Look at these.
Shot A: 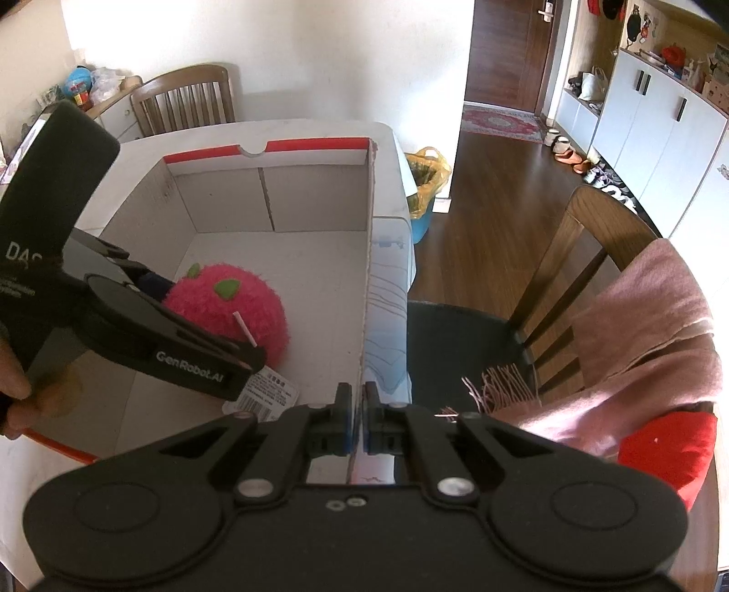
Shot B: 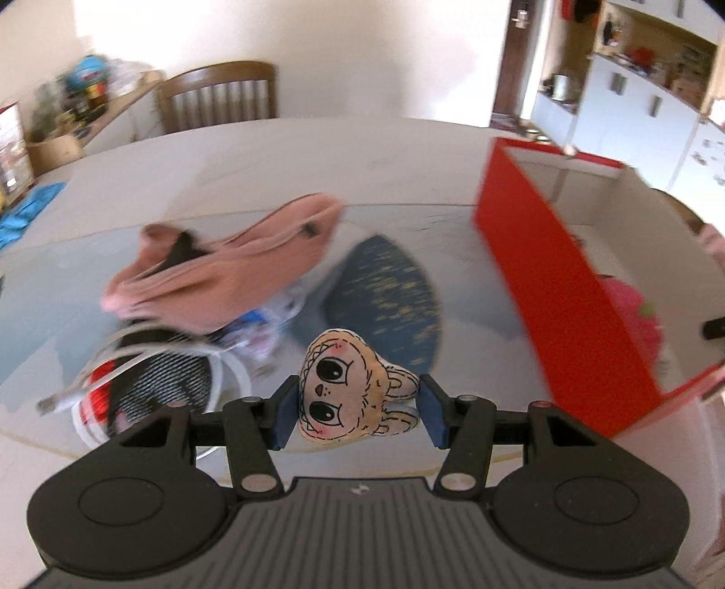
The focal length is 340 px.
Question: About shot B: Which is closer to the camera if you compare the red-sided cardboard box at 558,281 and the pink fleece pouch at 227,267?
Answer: the pink fleece pouch

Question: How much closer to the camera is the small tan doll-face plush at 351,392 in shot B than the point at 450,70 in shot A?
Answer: 33.1 inches

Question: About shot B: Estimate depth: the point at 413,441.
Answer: ~8.8 inches

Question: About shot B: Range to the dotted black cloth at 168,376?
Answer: ~8.1 inches

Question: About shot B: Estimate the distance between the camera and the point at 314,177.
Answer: ~16.9 inches

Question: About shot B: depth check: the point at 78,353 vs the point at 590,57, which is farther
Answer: the point at 590,57

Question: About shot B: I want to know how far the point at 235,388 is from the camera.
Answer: ~9.5 inches

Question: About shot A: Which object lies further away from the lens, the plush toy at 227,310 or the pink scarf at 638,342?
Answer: the pink scarf

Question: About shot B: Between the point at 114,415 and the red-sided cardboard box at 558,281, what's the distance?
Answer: ~13.1 inches

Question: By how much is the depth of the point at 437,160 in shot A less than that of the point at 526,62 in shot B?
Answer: 35.4 inches

